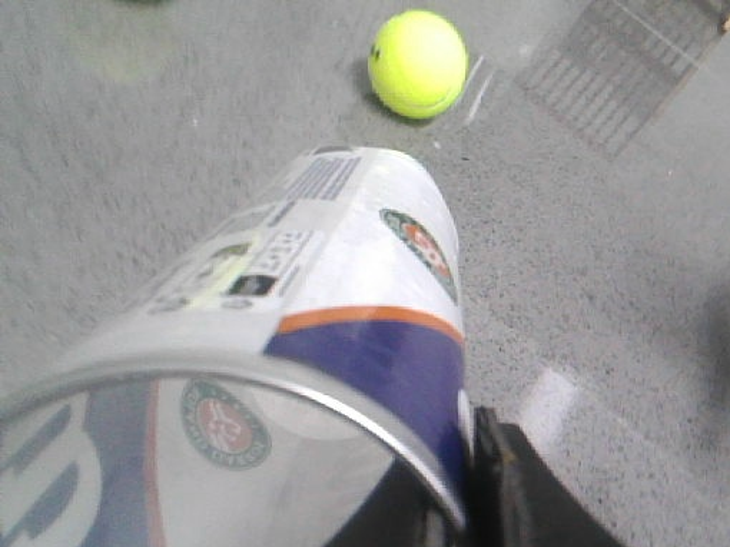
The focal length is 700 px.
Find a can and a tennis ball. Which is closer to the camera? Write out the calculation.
Can: at (198, 454), depth ≈ 14.1 cm
Tennis ball: at (418, 57), depth ≈ 45.4 cm
Comparison: 14.1 < 45.4
Closer: can
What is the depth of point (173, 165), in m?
0.369
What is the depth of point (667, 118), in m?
0.734
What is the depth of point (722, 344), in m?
0.504
